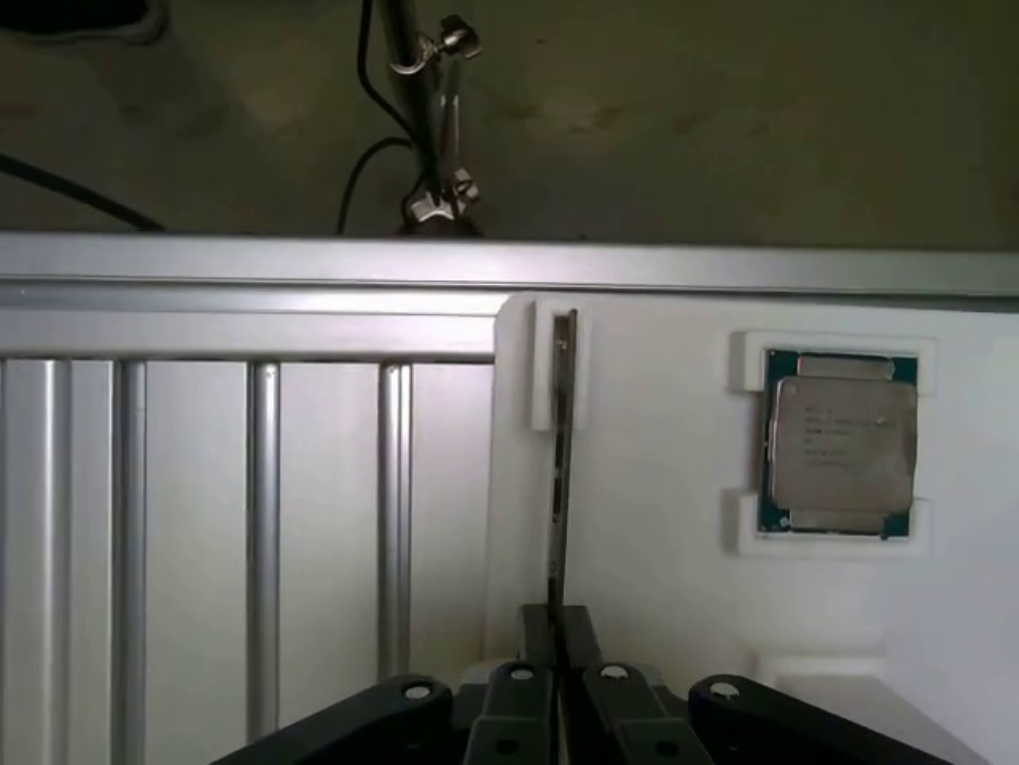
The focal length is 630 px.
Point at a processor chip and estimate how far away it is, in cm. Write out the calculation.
Pixel: (839, 429)
Opposite edges: (834, 533), (844, 355)
Size in pixels = sqrt((844 - 834)^2 + (533 - 355)^2) = 178 px
Physical size ≈ 5.1 cm
Depth = focal length * physical size / size in pixels = 630 * 5.1 / 178 = 18.1 cm
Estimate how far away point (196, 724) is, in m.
0.187
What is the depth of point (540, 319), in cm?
17.7
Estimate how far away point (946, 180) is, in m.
1.111
